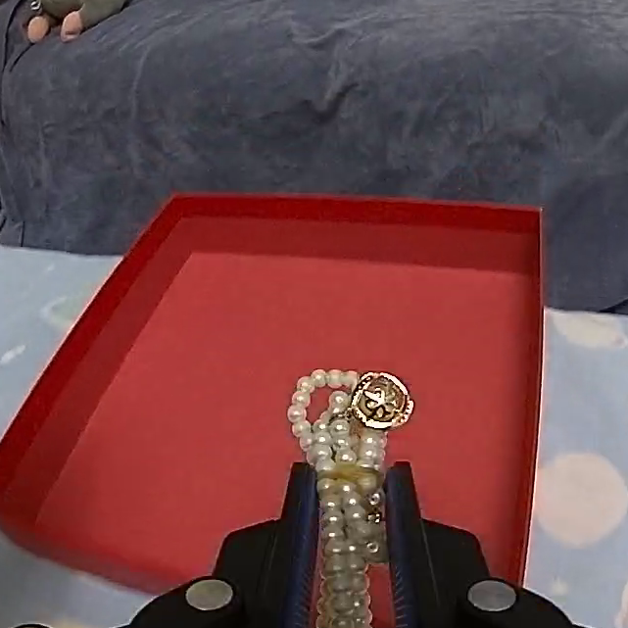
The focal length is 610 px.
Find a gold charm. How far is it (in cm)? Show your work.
Position in the image: (384, 400)
Edges: (352, 388), (409, 416)
Size in the image = sqrt((409 - 352)^2 + (416 - 388)^2) = 64 px
Actual size: about 1.4 cm
Depth = focal length * actual size / size in the image = 610 * 1.4 / 64 = 13.3 cm
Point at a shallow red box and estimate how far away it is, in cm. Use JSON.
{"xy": [193, 393], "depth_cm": 32.6}
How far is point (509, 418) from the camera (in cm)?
28.9
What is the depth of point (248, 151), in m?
0.843
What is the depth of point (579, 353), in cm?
31.1
